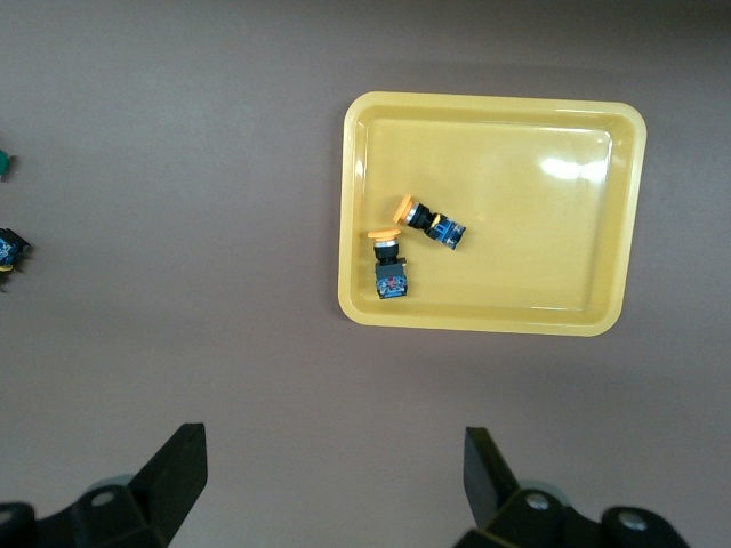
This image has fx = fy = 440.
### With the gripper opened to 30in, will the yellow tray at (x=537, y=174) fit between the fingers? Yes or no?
Yes

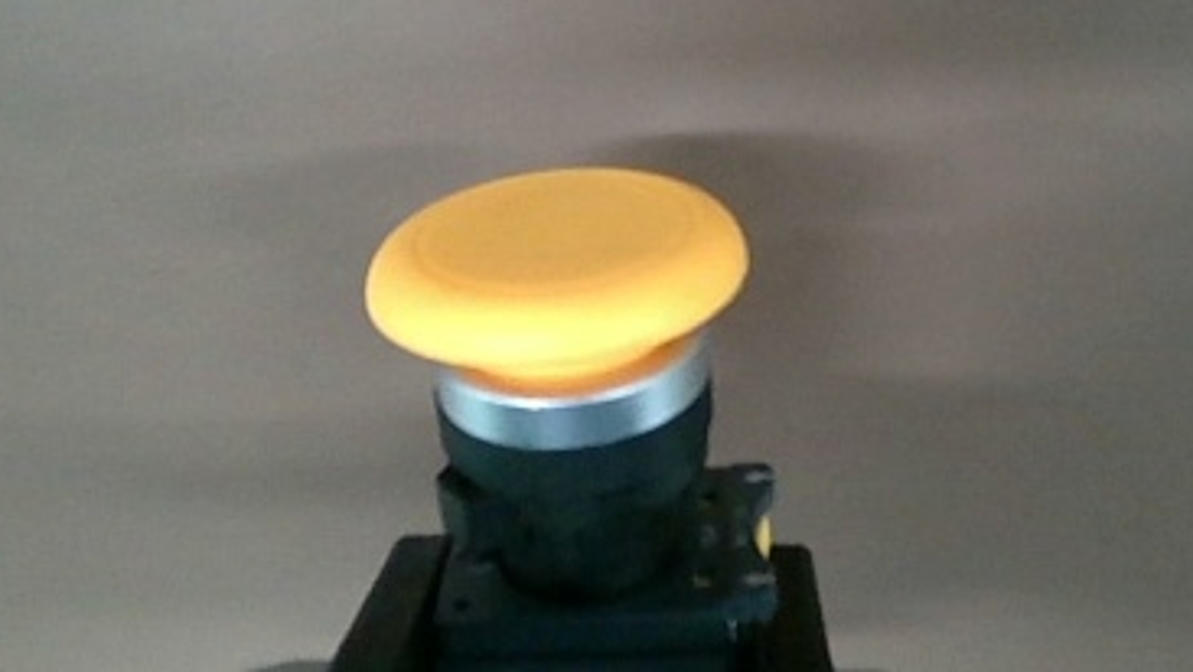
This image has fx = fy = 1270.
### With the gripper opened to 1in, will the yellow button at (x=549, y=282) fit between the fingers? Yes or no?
No

